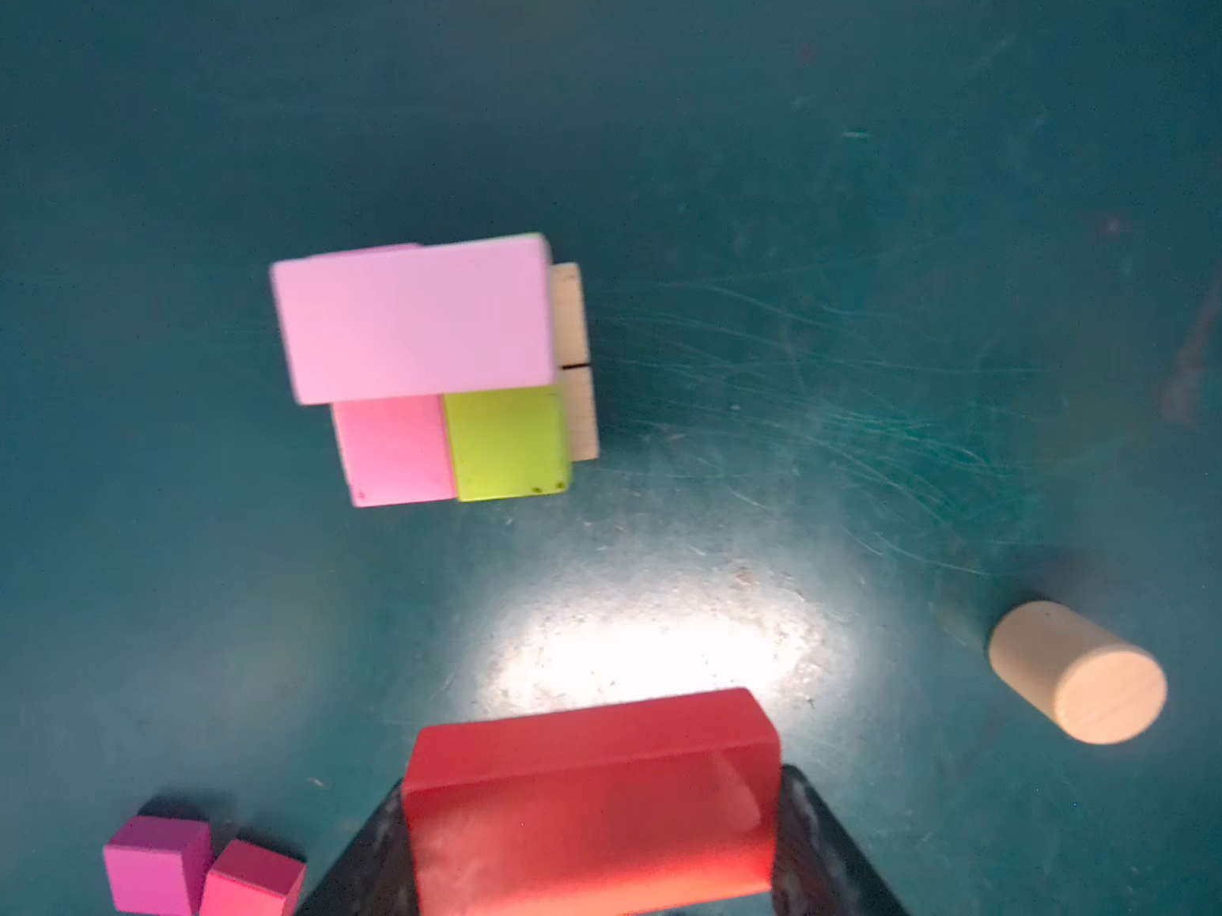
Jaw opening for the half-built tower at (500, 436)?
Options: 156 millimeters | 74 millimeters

74 millimeters

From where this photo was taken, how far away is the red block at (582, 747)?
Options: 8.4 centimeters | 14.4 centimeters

8.4 centimeters

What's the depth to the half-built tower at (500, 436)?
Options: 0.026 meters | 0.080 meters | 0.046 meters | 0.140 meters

0.140 meters

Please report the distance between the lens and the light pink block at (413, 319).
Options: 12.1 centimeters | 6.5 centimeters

12.1 centimeters

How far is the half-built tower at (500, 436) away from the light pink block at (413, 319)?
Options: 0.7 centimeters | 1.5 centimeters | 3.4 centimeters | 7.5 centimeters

3.4 centimeters

